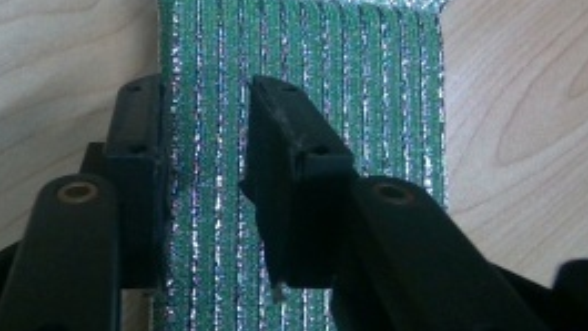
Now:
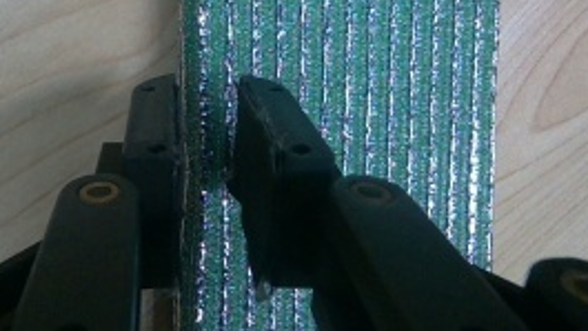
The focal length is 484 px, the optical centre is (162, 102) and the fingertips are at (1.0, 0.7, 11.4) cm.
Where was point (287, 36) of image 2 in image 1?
[249, 68]
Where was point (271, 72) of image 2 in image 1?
[236, 98]
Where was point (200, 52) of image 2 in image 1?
[173, 79]
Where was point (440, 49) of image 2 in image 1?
[389, 83]
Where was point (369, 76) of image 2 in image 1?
[325, 104]
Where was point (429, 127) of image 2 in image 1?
[383, 152]
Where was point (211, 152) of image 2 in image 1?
[182, 164]
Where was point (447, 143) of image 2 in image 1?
[401, 166]
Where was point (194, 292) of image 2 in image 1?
[165, 293]
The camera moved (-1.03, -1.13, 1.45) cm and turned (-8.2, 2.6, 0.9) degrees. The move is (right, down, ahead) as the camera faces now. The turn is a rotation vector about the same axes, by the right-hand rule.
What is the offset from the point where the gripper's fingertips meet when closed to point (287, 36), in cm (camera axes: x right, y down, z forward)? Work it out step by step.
In image 1: (249, 68)
Lens distortion: small
Without the rotation = (249, 68) rotated by (8.2, -2.6, -0.9) degrees = (227, -4)
Disparity in x = 227 − 287 = -60 px
Pixels from centre = 227 − 162 = 65 px
Depth = (focal length × move right − pixels from centre × move ahead) / disparity = (484 × (-1.03) − 65 × 1.45) / (-60) = (-498.52 − 94.25) / (-60) = -592.77 / (-60) = 9.9 cm
Right of the camera = (x − centre x) × depth / focal length = (287 − 162) × 9.9 / 484 = 2.6 cm
Down from the camera = (y − centre y) × depth / focal length = (36 − 102) × 9.9 / 484 = -1.3 cm
Offset = (right, down, depth) − fingertips = (2.6, -1.3, 9.9) − (1.0, 0.7, 11.4) = (1.6, -2.0, -1.5) cm
Would closing now pinch that exact spot? no
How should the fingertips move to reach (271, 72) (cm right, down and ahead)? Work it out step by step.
In image 1: (236, 98)
Lens distortion: small
Without the rotation = (236, 98) rotated by (8.2, -2.6, -0.9) degrees = (214, 27)
Disparity in x = 214 − 271 = -57 px
Pixels from centre = 214 − 162 = 52 px
Depth = (focal length × move right − pixels from centre × move ahead) / disparity = (484 × (-1.03) − 52 × 1.45) / (-57) = (-498.52 − 75.4) / (-57) = -573.92 / (-57) = 10.1 cm
Right of the camera = (x − centre x) × depth / focal length = (271 − 162) × 10.1 / 484 = 2.3 cm
Down from the camera = (y − centre y) × depth / focal length = (72 − 102) × 10.1 / 484 = -0.6 cm
Offset = (right, down, depth) − fingertips = (2.3, -0.6, 10.1) − (1.0, 0.7, 11.4) = (1.3, -1.3, -1.3) cm
Would closing now pinch that exact spot? maybe
